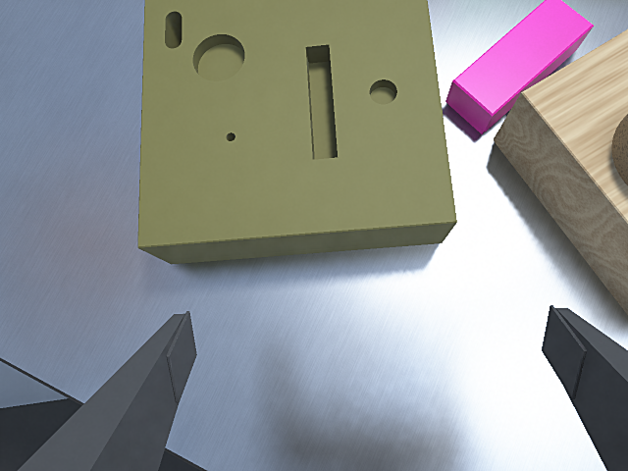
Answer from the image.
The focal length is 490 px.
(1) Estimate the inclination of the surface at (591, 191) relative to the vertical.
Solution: approx. 0°
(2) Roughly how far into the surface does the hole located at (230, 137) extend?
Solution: approx. 0.006 m
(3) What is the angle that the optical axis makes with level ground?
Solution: approx. 75°
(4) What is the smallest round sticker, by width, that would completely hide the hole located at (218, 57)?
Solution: approx. 0.024 m
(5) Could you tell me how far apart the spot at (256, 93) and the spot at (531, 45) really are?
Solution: approx. 0.131 m
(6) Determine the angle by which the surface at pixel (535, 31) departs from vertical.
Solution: approx. 90°
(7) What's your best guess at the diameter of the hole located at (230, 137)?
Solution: approx. 0.004 m
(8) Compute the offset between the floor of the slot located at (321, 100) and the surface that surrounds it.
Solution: approx. 0.013 m
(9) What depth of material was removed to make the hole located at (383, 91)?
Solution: approx. 0.006 m
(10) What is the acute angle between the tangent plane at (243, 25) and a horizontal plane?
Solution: approx. 0°
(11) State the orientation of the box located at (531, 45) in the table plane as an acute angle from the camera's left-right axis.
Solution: approx. 41°
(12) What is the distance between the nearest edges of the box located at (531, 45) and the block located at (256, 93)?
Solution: approx. 0.010 m
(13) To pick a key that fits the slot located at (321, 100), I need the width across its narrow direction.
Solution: approx. 0.011 m
